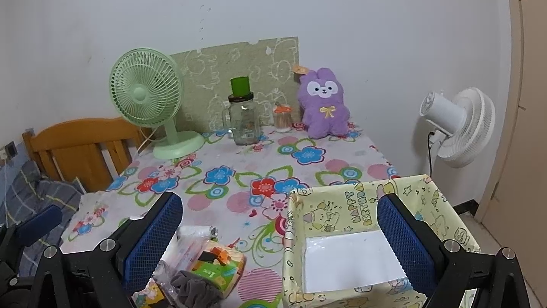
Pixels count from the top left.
After turning the printed photo 180 degrees, which side of the purple plush is the white fan on, right or left?

left

Would it be wrong to deny that the white fan is to the right of the purple plush, from the camera's perspective?

yes

